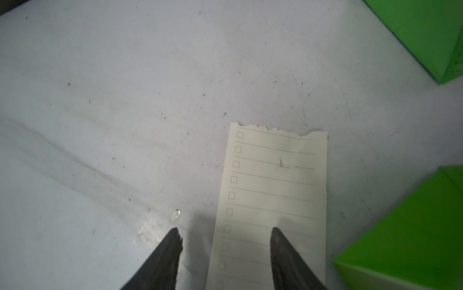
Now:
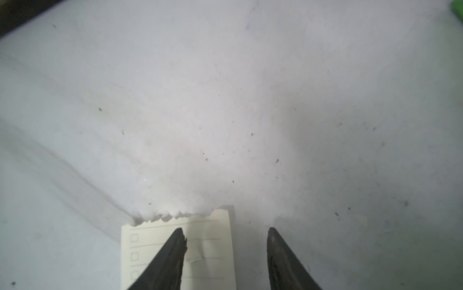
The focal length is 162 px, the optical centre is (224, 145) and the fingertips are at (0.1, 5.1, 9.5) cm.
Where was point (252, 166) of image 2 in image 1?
[204, 120]
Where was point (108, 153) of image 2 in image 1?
[75, 120]
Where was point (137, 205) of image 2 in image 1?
[102, 160]
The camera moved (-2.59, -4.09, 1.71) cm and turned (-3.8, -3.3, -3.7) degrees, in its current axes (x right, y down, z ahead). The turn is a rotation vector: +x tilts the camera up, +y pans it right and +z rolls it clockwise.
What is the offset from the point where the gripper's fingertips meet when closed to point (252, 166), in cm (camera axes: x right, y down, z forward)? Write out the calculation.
Same point in image 1: (204, 120)
Lens distortion: small
Without the rotation = (204, 120) rotated by (3.8, 3.3, 3.7) degrees = (215, 108)
Shift in y = 108 − 166 = -58 px
Pixels from centre = 108 − 145 = -37 px
Depth = (focal length × move down − pixels from centre × move ahead) / shift = (162 × (-4.09) − (-37) × 1.71) / (-58) = (-662.58 − (-63.27)) / (-58) = -599.31 / (-58) = 10.3 cm
Right of the camera = (x − centre x) × depth / focal length = (252 − 224) × 10.3 / 162 = 1.8 cm
Down from the camera = (y − centre y) × depth / focal length = (166 − 145) × 10.3 / 162 = 1.3 cm
From the fingertips = (right, down, depth) − fingertips = (1.8, 1.3, 10.3) − (0.1, 5.1, 9.5) = (1.7, -3.8, 0.8) cm
Would the fingertips close on that exact spot? no
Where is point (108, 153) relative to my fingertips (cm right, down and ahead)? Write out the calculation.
Same point in image 1: (75, 120)
Lens distortion: small
Without the rotation = (75, 120) rotated by (3.8, 3.3, 3.7) degrees = (92, 101)
Shift in y = 101 − 153 = -52 px
Pixels from centre = 101 − 145 = -44 px
Depth = (focal length × move down − pixels from centre × move ahead) / shift = (162 × (-4.09) − (-44) × 1.71) / (-52) = (-662.58 − (-75.24)) / (-52) = -587.34 / (-52) = 11.3 cm
Right of the camera = (x − centre x) × depth / focal length = (108 − 224) × 11.3 / 162 = -8.1 cm
Down from the camera = (y − centre y) × depth / focal length = (153 − 145) × 11.3 / 162 = 0.6 cm
From the fingertips = (right, down, depth) − fingertips = (-8.1, 0.6, 11.3) − (0.1, 5.1, 9.5) = (-8.2, -4.5, 1.8) cm
Would the fingertips close on that exact spot? no
